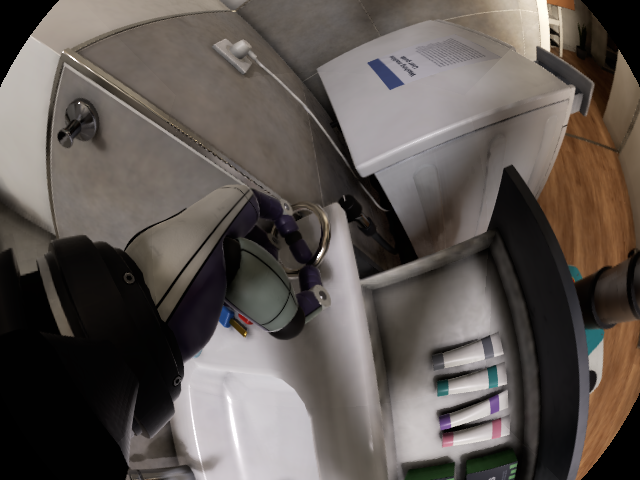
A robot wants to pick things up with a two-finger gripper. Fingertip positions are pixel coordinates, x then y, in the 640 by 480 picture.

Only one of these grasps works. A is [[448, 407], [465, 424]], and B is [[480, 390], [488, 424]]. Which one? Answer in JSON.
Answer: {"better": "A", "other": "blocked"}

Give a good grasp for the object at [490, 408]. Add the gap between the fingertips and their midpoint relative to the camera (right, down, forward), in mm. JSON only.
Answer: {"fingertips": [[473, 398], [477, 422]], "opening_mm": 57, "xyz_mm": [288, 317, 229]}

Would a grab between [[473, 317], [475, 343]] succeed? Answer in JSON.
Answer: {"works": false, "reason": "finger_hits_object"}

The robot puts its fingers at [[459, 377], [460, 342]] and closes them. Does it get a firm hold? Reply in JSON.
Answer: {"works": false, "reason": "blocked"}

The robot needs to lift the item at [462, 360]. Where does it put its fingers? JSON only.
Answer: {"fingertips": [[468, 337], [469, 367]]}

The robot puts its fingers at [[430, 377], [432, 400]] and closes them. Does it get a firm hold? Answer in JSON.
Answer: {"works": false, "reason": "slips"}

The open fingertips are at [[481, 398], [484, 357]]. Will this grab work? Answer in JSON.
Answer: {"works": false, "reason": "blocked"}

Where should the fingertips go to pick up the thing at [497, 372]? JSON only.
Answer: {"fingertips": [[472, 394], [475, 365]]}

